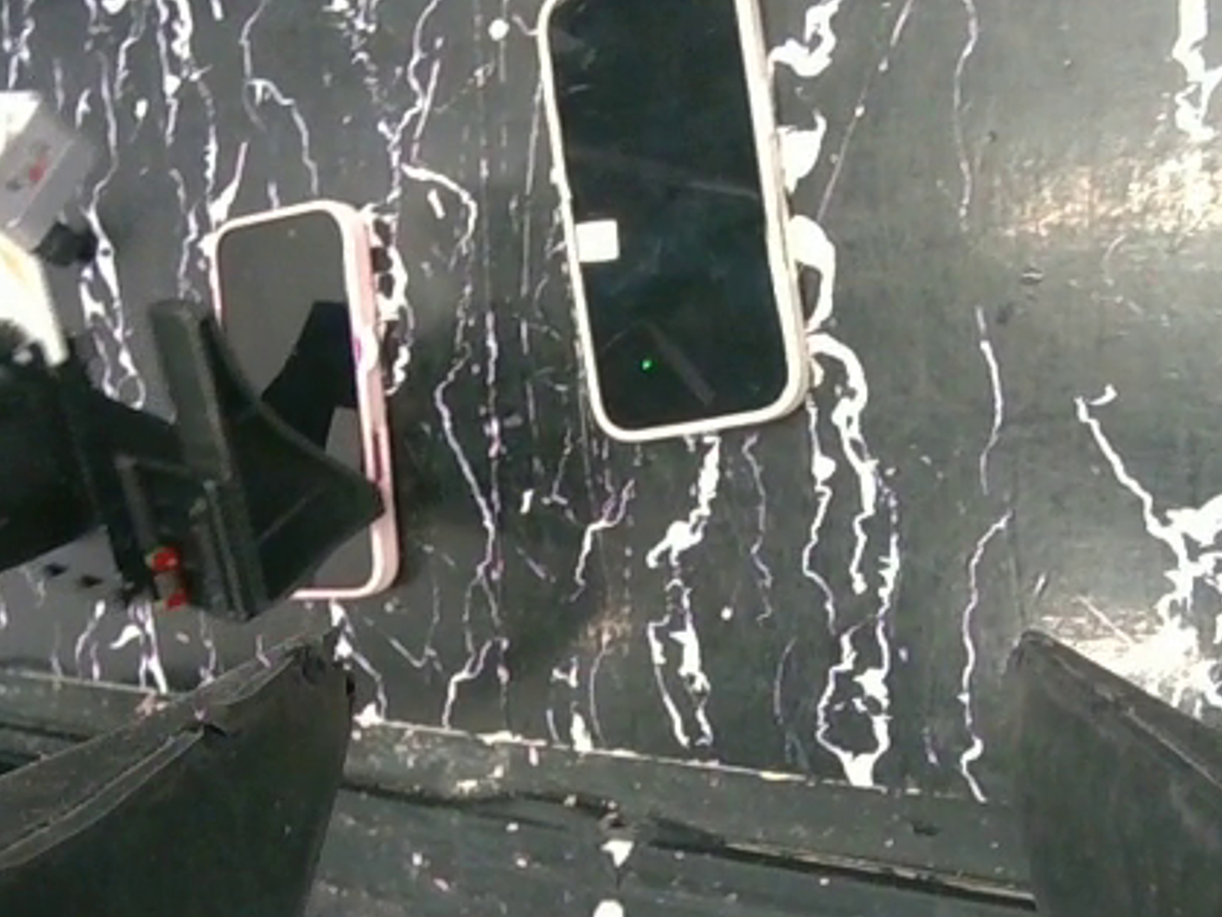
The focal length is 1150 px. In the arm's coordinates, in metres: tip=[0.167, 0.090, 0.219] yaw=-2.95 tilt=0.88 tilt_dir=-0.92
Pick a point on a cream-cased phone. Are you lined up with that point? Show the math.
Cream-cased phone: at (673, 184)
Where the gripper would land if lowered straight down: (1015, 510)
Error right in the image ≈ -0.107 m
Error up in the image ≈ 0.099 m
Image right, in the arm's axes = (cos(yaw), sin(yaw)) = (cos(-2.95), sin(-2.95)) = (-0.982, -0.190)
Image up, in the arm's axes = (-sin(yaw), cos(yaw)) = (0.190, -0.982)
Move = error right * image right + error up * image up = -0.107 * (-0.982, -0.190) + 0.099 * (0.190, -0.982) = (0.124, -0.077) m
Goal = tip + move = (0.167, 0.090) + (0.124, -0.077) = (0.291, 0.013) m
Distance to move = sqrt(0.124^2 + (-0.077)^2) = 0.146 m
Lined up (within 0.02 m)? 0.146 >= 0.02, so no
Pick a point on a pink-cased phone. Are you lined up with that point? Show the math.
Pink-cased phone: at (298, 333)
Where the gripper would land if lowered straight down: (1015, 510)
Error right in the image ≈ -0.280 m
Error up in the image ≈ 0.056 m
Image right, in the arm's axes = (cos(yaw), sin(yaw)) = (cos(-2.95), sin(-2.95)) = (-0.982, -0.190)
Image up, in the arm's axes = (-sin(yaw), cos(yaw)) = (0.190, -0.982)
Move = error right * image right + error up * image up = -0.280 * (-0.982, -0.190) + 0.056 * (0.190, -0.982) = (0.286, -0.002) m
Goal = tip + move = (0.167, 0.090) + (0.286, -0.002) = (0.453, 0.088) m
Distance to move = sqrt(0.286^2 + (-0.002)^2) = 0.286 m
Lined up (within 0.02 m)? 0.286 >= 0.02, so no
